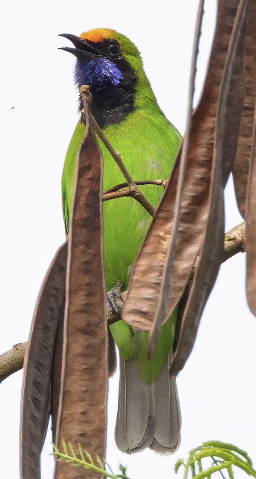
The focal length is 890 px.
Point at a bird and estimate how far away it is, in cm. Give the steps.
Location: (129, 221)
Endpoints: (106, 28), (154, 450)
Apparent size = sqrt((154 - 106)**2 + (450 - 28)**2) = 425 px
True size ~ 16.5 cm
Distance = focal length * true size / apparent size = 890 * 16.5 / 425 = 34.6 cm
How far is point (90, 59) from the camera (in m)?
0.355
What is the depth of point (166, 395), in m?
0.347
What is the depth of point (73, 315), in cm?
19.7
